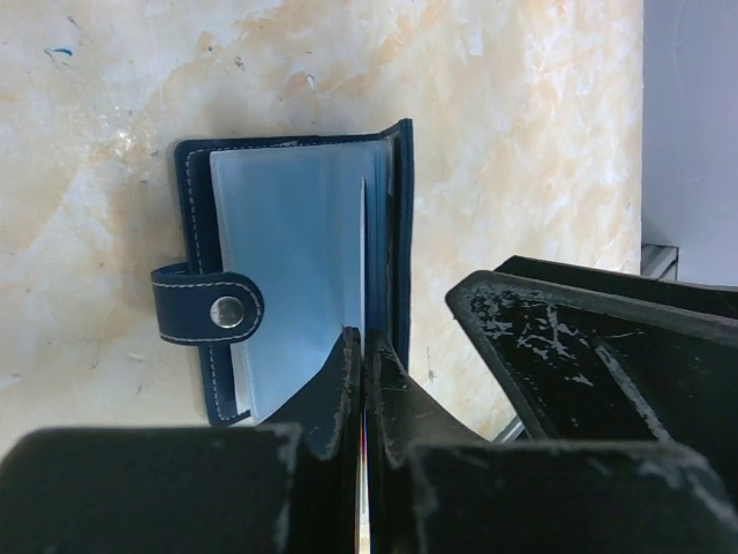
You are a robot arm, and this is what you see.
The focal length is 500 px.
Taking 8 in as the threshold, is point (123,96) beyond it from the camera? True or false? false
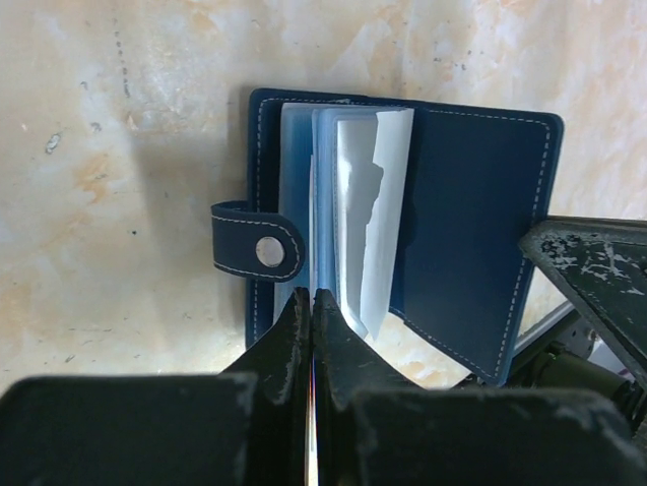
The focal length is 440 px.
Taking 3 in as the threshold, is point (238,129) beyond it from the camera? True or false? true
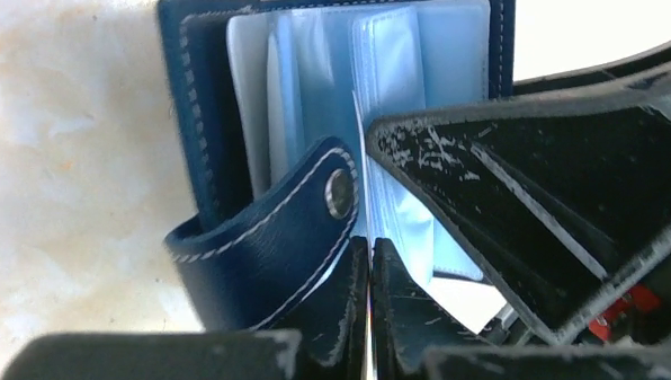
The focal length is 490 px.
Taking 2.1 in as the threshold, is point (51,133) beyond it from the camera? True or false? true
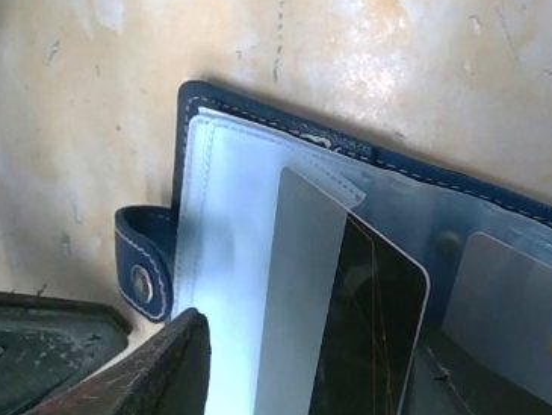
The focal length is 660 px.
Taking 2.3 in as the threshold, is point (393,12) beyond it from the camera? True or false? true
